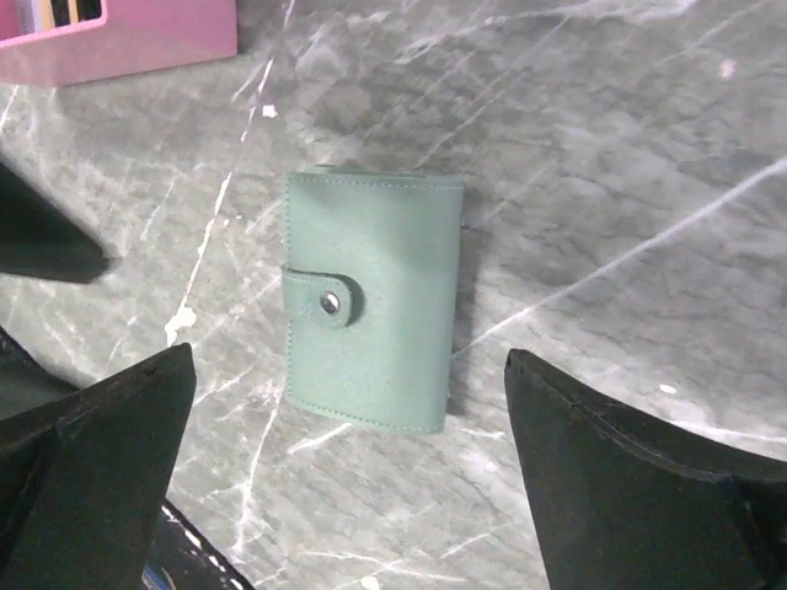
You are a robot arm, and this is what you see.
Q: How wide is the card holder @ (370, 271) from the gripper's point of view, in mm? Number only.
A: 73
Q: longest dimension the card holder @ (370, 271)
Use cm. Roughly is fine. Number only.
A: 11
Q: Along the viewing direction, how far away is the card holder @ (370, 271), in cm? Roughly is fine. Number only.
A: 21
